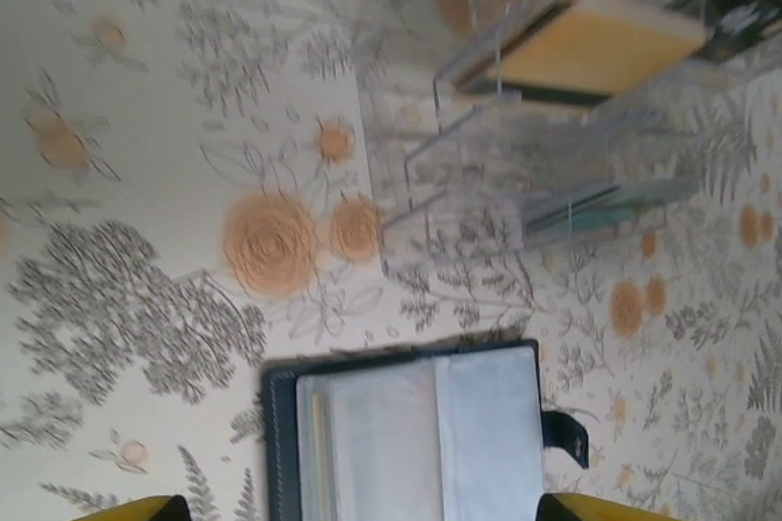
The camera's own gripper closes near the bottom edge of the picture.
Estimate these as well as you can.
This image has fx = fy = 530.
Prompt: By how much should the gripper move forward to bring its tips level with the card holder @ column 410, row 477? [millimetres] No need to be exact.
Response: 112 mm.

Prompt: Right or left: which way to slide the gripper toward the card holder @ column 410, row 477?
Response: Right.

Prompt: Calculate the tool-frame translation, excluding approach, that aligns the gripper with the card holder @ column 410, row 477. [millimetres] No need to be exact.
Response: Right: 23 mm, down: 91 mm.

